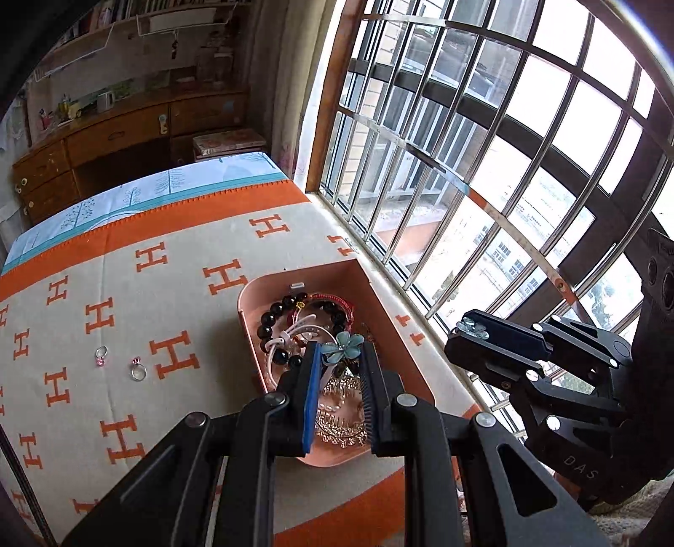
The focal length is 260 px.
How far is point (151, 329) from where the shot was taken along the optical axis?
224 millimetres

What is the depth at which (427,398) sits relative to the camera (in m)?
0.20

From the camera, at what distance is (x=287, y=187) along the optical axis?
1.416ft

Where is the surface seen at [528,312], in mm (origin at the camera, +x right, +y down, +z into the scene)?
(447, 62, 478)

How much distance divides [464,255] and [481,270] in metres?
0.06

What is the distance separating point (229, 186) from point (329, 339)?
33.8 centimetres

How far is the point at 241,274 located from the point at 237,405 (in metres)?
0.15

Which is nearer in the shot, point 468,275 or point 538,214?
point 538,214

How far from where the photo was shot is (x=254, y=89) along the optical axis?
841mm

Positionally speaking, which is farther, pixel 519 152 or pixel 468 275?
pixel 468 275

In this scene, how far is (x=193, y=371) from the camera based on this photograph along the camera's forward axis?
21.2 cm

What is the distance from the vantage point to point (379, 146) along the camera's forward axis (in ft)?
2.42

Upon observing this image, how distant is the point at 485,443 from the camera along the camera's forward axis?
0.175 ft

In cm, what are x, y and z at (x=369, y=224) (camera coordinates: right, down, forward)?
(11.6, -20.9, 87.2)

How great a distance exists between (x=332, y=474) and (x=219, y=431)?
0.550 ft

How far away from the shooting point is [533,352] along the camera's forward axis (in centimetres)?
10.7

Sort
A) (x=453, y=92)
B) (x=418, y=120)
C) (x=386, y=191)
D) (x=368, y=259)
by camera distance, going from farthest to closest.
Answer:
(x=368, y=259)
(x=386, y=191)
(x=418, y=120)
(x=453, y=92)

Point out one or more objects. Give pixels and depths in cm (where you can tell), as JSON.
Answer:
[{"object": "blue flower brooch", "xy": [342, 346]}, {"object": "dark bead bracelet", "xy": [270, 324]}, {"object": "pink tray", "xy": [253, 290], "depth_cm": 23.8}, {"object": "barred window", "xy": [506, 168]}]
